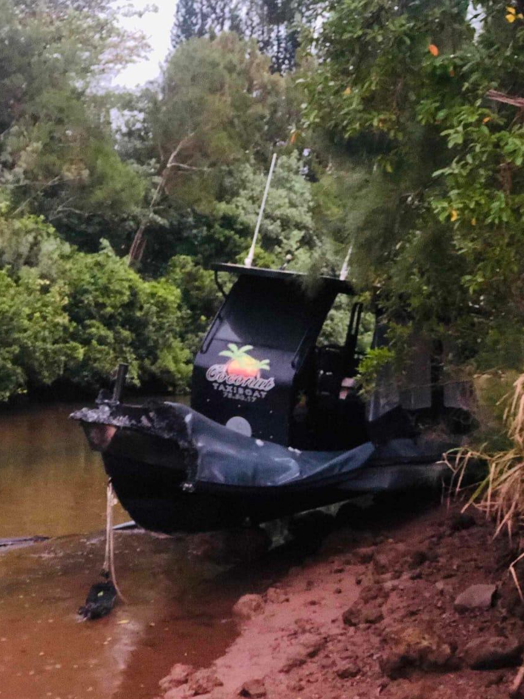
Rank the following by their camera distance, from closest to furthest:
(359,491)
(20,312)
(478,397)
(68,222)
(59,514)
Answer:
(478,397) → (359,491) → (59,514) → (20,312) → (68,222)

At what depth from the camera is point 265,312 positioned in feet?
27.2

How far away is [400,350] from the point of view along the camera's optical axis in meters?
7.01

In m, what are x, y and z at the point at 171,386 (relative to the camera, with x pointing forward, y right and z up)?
(23.09, -2.30, -0.94)

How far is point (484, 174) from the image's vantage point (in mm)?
4562

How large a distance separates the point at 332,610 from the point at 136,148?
22894 millimetres

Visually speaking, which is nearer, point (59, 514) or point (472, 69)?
point (472, 69)

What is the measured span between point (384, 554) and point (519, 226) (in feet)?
8.67

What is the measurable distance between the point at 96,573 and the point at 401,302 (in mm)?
3238

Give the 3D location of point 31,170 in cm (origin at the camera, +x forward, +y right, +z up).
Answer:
(2248, -573, 445)

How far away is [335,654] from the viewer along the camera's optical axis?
16.0ft

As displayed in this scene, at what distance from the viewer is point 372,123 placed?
18.7 ft

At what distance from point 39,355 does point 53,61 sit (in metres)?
9.33

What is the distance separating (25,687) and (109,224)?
21259 millimetres

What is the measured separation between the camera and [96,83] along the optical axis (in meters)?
27.5

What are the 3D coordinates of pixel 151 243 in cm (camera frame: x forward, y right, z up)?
(2701, -331, 315)

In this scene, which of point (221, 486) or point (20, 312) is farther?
point (20, 312)

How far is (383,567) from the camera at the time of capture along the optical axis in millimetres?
6005

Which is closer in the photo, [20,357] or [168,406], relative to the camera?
[168,406]

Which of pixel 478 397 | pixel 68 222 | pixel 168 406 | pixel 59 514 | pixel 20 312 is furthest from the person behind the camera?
pixel 68 222

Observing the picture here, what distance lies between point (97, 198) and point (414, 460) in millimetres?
17637

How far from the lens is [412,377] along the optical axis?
7128 mm

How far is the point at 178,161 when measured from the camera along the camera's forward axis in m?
26.7
